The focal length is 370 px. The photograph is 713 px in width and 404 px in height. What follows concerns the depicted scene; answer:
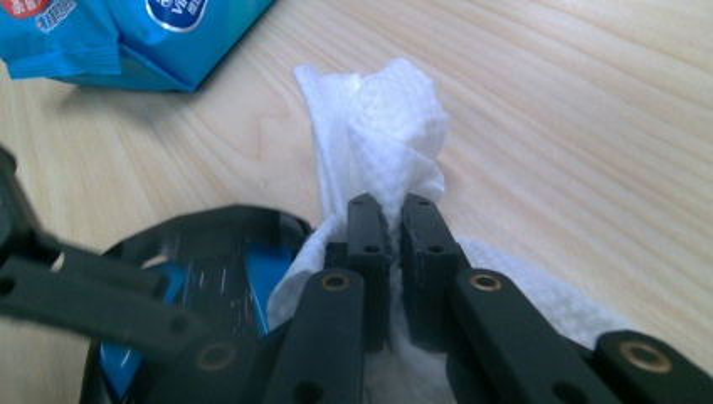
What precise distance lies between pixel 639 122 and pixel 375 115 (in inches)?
3.57

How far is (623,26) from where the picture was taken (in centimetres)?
13.7

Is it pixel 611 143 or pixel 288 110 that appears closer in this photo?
pixel 611 143

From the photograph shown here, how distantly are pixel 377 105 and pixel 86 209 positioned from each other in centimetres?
15.3

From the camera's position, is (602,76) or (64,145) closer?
(602,76)

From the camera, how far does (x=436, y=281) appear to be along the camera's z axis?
2.75 inches

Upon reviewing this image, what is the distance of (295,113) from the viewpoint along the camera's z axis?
6.34 inches

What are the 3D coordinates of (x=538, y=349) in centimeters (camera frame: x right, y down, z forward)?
(2.5, 2.0, 4.9)

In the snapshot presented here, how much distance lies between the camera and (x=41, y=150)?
203 millimetres

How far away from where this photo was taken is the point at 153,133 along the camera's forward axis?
0.182 metres

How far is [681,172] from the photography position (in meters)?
0.105

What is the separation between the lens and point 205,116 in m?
0.177

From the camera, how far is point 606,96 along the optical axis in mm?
124

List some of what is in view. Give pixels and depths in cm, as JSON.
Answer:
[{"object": "white wipe", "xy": [387, 127], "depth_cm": 8.7}]

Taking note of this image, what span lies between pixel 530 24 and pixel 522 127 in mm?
55

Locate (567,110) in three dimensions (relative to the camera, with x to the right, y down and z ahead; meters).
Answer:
(0.073, -0.031, 0.125)

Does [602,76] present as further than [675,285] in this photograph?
Yes

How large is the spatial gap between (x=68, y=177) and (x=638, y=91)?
9.79 inches
